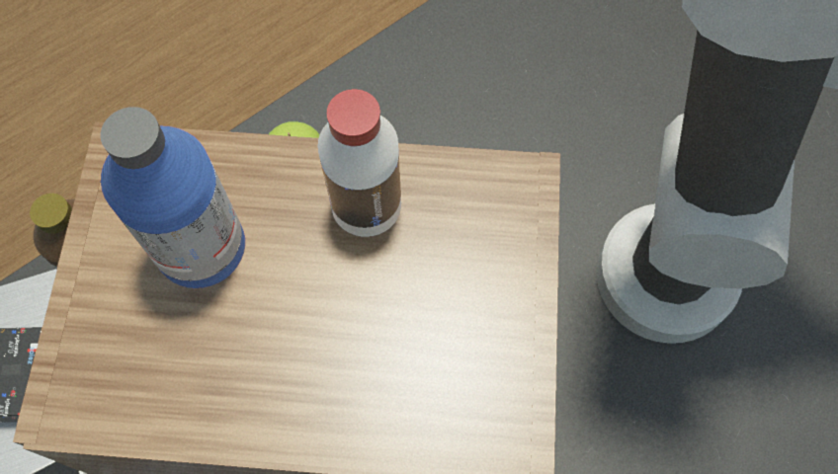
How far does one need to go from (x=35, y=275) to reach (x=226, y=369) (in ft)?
1.174

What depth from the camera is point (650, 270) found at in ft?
2.443

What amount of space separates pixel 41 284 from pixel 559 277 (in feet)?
1.597

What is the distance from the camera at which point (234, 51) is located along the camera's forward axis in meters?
1.995

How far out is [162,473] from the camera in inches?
23.82

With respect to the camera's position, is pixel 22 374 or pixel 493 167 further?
pixel 22 374

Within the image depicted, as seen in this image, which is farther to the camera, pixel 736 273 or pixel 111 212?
pixel 736 273

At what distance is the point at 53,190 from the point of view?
186.1 cm

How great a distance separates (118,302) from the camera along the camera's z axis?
57.9 cm

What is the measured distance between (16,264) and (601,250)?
55.11 inches

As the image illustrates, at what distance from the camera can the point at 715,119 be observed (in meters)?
0.512

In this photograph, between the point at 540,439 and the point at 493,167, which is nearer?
the point at 540,439

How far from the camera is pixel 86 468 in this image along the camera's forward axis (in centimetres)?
61.4

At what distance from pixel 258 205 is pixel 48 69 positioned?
5.232ft

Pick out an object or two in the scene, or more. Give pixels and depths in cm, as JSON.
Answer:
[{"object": "bottle", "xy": [170, 198], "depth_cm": 47.8}]

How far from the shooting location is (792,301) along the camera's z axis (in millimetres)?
809

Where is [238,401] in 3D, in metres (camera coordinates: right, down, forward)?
(-0.114, 0.104, 0.553)

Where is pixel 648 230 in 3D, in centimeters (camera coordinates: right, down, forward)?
(19.3, -0.5, 73.1)
